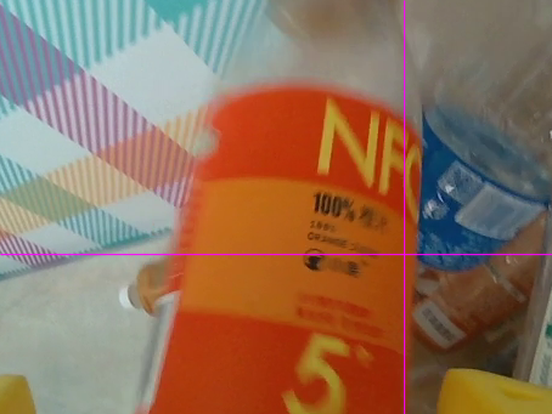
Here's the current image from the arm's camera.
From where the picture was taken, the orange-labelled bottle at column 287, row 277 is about 3.8 inches away.
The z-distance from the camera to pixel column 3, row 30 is 13.2 inches.
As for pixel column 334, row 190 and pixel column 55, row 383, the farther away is pixel column 55, row 383.
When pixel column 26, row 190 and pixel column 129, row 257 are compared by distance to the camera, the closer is pixel column 26, row 190.
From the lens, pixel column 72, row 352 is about 24.1 inches away.
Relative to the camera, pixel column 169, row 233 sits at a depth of 24.5 inches.
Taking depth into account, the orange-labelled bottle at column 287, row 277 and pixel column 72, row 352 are 24.2 inches apart.
